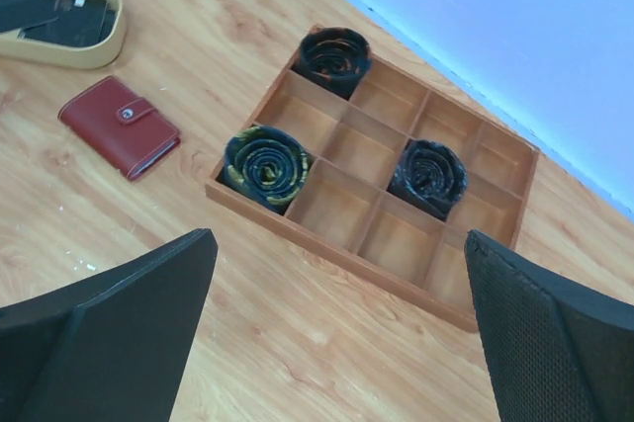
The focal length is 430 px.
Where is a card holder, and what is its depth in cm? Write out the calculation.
Pixel: (110, 116)
Edge pixels: (84, 92), (159, 160)
Apparent size = √((159 - 84)² + (160 - 92)²) = 101 px
Actual size ≈ 10.9 cm
Distance from the camera = focal length · actual size / apparent size = 430 · 10.9 / 101 = 46.4 cm
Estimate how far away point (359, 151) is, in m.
0.543
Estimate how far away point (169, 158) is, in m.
0.481
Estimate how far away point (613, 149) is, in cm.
59.4
